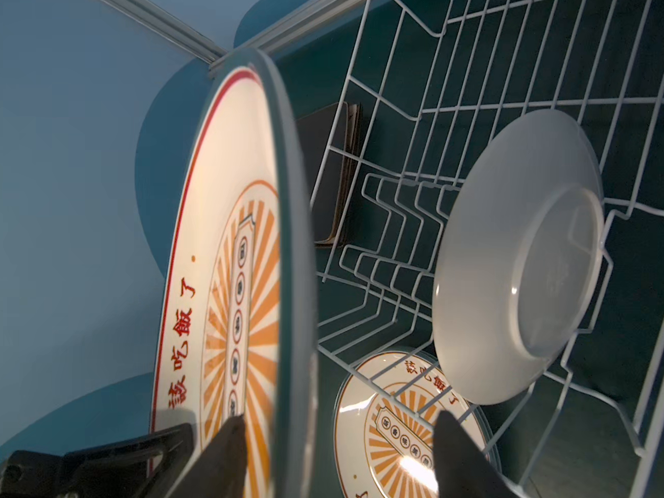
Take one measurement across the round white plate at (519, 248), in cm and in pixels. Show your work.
Physical size ≈ 17.4 cm
Edges: (478, 402), (561, 112)
Size in the image = √((561 - 478)² + (402 - 112)²) = 302 px
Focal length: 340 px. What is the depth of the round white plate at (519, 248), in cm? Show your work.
Depth = focal length · physical size / size in the image = 340 · 17.4 / 302 = 19.6 cm
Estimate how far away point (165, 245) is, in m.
0.77
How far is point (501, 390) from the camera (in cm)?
22.0
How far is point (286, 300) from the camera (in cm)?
8.3
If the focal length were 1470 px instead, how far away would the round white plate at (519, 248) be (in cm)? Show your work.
Depth = focal length · physical size / size in the image = 1470 · 17.4 / 302 = 84.7 cm
